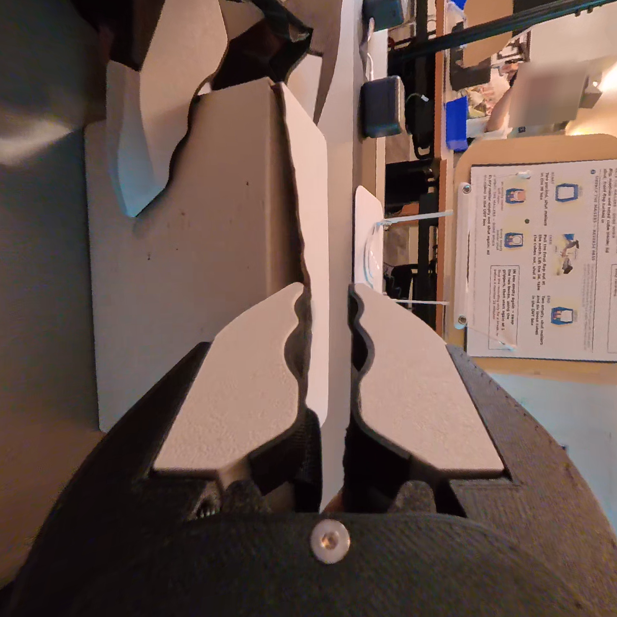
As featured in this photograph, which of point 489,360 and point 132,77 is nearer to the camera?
point 132,77

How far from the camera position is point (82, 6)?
0.408 ft

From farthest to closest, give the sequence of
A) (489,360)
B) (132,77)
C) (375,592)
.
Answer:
(489,360)
(132,77)
(375,592)

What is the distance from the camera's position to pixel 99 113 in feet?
0.586

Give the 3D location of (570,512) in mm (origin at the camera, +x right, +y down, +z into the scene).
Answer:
(45, 35, 55)

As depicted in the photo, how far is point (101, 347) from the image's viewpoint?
0.580ft

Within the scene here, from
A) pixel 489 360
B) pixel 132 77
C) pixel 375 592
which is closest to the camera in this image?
pixel 375 592

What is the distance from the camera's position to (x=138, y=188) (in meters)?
0.143

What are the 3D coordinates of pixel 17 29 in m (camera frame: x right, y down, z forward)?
(-0.119, -0.116, 0.148)

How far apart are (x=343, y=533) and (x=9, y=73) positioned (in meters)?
0.205

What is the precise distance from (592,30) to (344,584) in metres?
5.557

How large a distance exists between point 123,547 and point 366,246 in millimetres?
543

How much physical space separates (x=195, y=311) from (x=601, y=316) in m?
0.564

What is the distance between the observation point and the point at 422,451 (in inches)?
2.57

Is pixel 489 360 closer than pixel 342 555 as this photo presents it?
No

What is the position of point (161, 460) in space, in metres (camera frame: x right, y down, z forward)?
(-0.027, 0.029, 0.067)

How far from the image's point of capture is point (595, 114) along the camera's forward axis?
175.76 inches

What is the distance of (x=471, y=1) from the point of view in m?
1.603

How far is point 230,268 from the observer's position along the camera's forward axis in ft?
0.455

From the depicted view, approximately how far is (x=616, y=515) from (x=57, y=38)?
18.860 feet

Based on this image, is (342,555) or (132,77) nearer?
(342,555)

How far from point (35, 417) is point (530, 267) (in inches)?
22.06

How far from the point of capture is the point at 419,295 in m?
1.913
